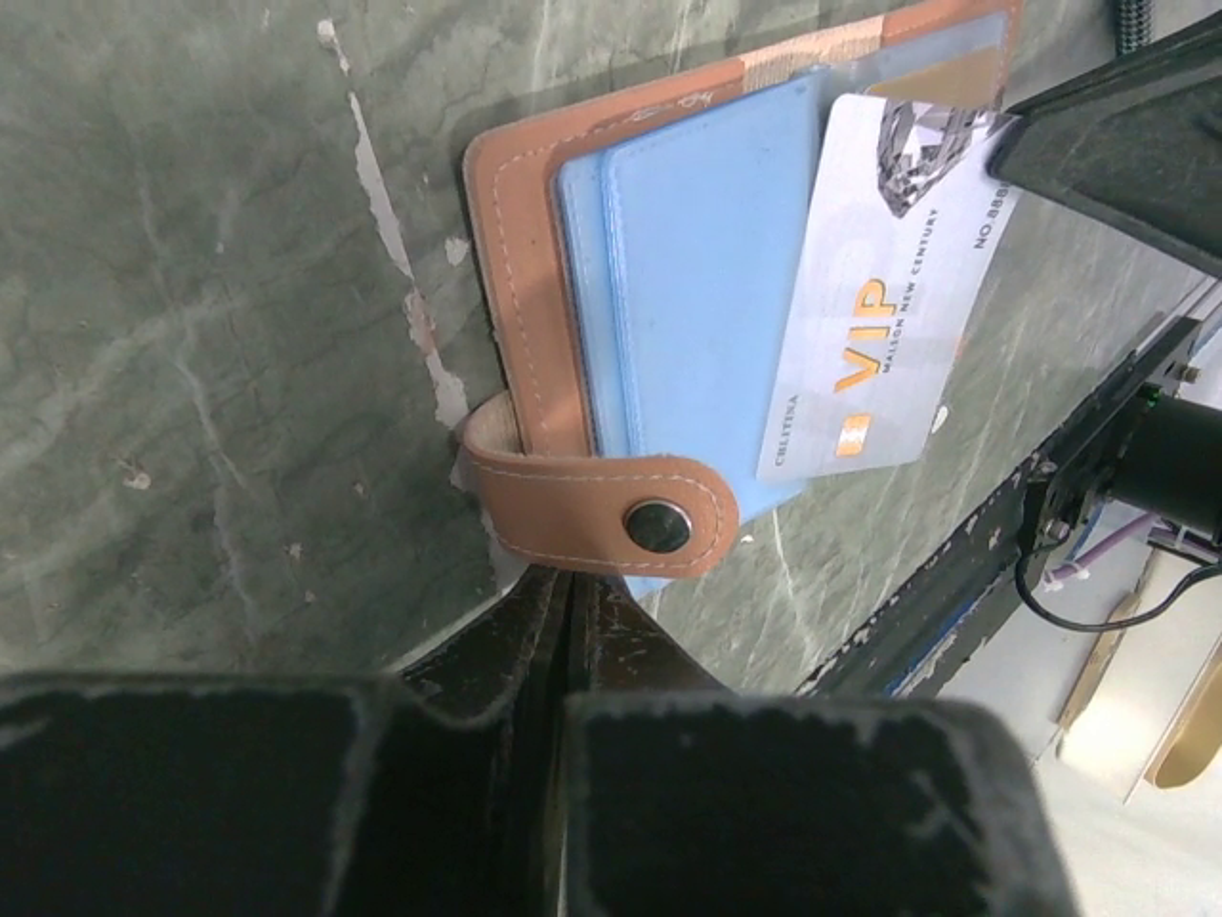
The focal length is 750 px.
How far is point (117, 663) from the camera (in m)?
0.10
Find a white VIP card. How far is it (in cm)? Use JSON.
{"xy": [909, 214], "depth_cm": 16.0}
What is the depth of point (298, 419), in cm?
10.7
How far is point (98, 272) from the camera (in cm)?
8.5
